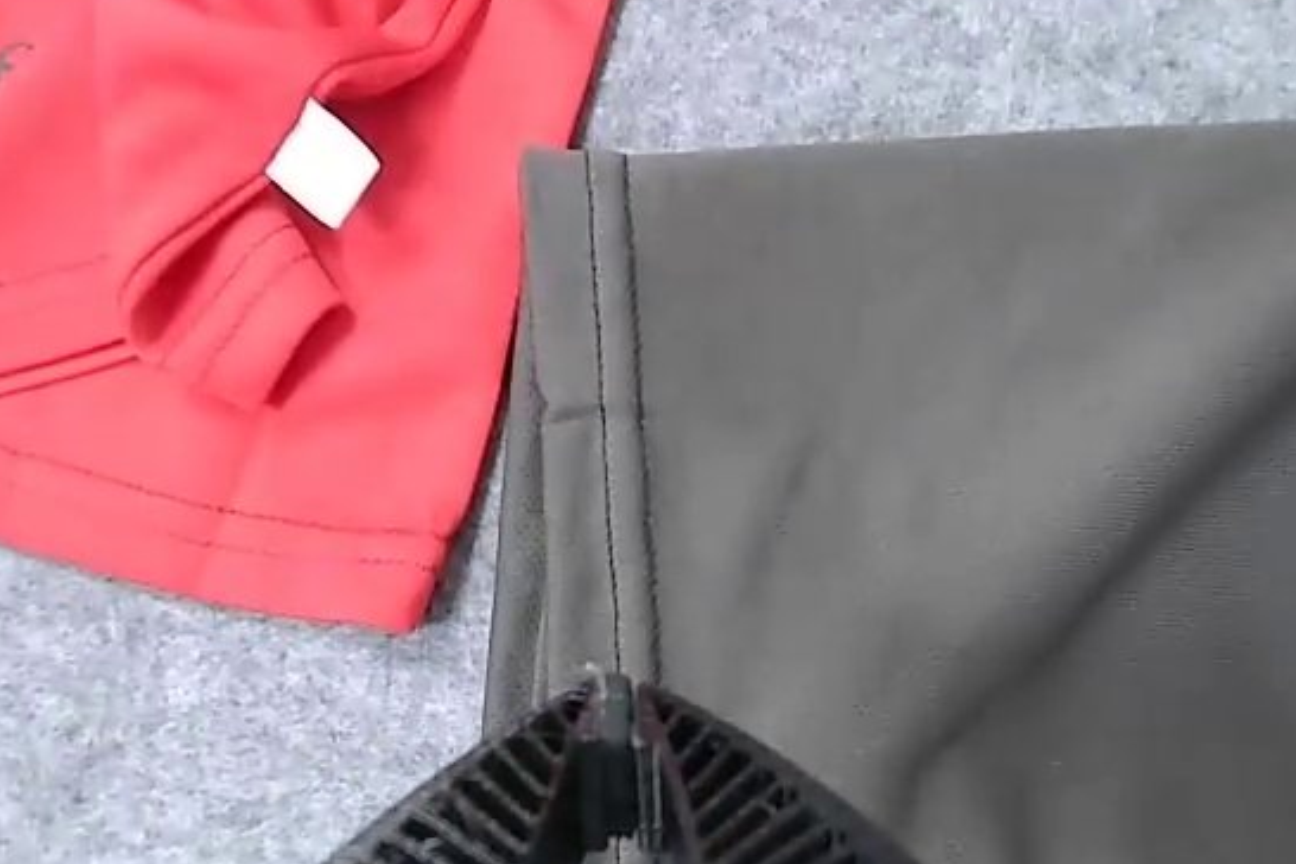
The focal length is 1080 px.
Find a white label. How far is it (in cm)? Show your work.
Pixel: (321, 164)
Edges: (285, 135), (360, 196)
Apparent size = √((360 - 285)² + (196 - 135)²) = 97 px
True size ≈ 1.7 cm
Depth = focal length · true size / apparent size = 1080 · 1.7 / 97 = 18.9 cm
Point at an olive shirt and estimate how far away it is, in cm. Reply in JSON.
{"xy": [1007, 558], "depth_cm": 18.1}
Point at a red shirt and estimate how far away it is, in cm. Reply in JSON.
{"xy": [176, 202], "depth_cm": 18.9}
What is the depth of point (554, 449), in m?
0.195
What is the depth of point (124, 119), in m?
0.189
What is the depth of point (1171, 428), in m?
0.178
